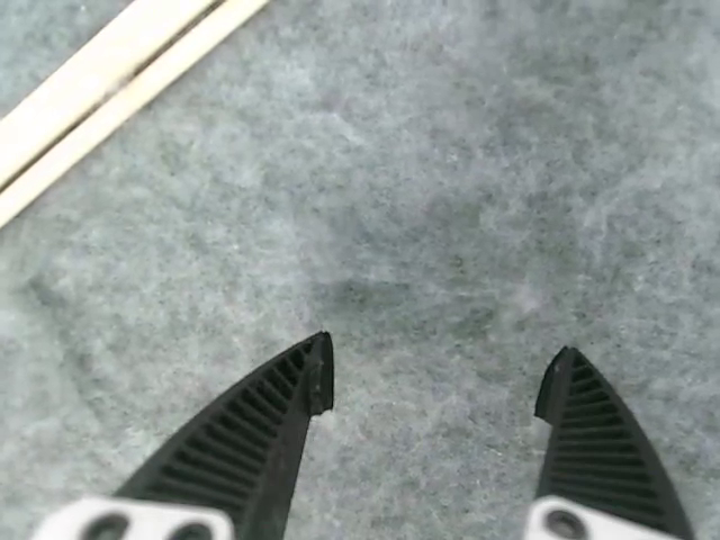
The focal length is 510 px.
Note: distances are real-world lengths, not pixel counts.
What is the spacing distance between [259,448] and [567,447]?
0.06m

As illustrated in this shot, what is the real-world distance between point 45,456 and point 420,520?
10.5 centimetres

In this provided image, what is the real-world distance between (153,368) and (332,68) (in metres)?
0.09

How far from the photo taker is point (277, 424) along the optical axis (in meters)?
0.10

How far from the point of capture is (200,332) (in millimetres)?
136

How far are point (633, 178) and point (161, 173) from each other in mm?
121

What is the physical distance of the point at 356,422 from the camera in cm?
13.7

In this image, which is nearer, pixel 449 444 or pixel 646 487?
pixel 646 487

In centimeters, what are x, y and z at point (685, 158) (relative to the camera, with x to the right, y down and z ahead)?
(7.9, -2.8, 12.9)

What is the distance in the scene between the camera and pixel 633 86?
12.7 cm

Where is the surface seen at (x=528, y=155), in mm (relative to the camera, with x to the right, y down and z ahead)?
(40, -29, 129)

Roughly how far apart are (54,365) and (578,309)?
0.14m

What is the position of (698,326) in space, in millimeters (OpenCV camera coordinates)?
(86, 15, 133)

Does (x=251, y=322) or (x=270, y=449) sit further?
(x=251, y=322)

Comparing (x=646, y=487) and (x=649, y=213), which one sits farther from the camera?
(x=649, y=213)

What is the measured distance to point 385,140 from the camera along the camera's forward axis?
130 mm

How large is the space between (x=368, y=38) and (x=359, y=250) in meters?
0.05

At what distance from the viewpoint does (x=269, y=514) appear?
0.09m

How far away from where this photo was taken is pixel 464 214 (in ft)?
0.43

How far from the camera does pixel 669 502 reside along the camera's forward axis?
80 millimetres

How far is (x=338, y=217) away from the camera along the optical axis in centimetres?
13.2
